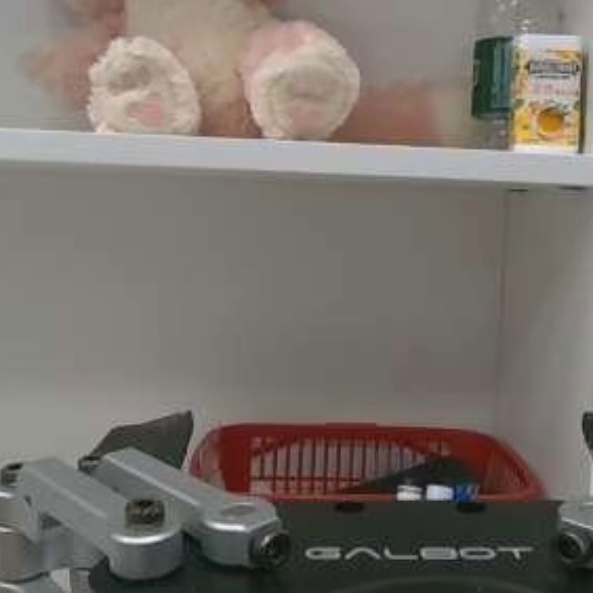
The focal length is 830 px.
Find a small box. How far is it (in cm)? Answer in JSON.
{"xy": [549, 59], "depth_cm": 52.9}
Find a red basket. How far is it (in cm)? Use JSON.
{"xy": [263, 459], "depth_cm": 71.4}
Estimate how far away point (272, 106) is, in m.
0.52
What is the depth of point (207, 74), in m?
0.57
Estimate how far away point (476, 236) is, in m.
0.73
